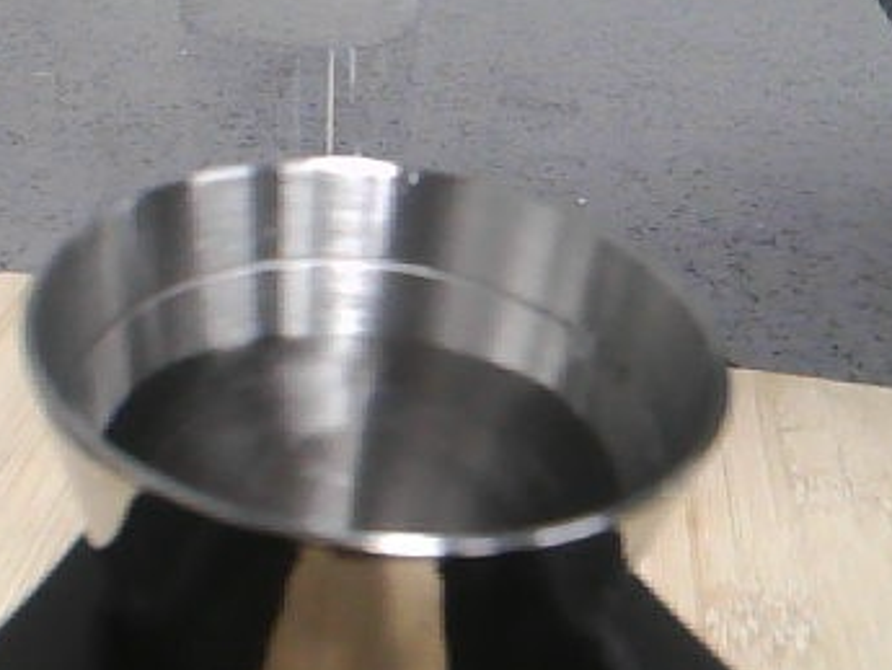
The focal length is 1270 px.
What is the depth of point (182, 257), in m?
0.099
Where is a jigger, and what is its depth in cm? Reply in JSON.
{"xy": [345, 384], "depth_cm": 10.6}
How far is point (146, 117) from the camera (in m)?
0.464
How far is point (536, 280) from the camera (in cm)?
10.2
